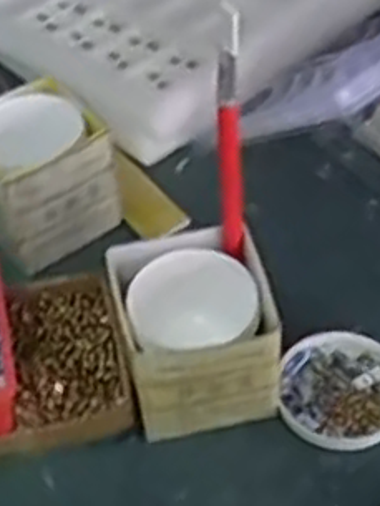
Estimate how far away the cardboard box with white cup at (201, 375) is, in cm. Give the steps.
Edges: (179, 234), (222, 428)
Physical size ≈ 15.0 cm
Apparent size = sqrt((222 - 179)^2 + (428 - 234)^2) = 199 px
Focal length ≈ 950 px
Depth = focal length * physical size / apparent size = 950 * 15.0 / 199 = 71.6 cm
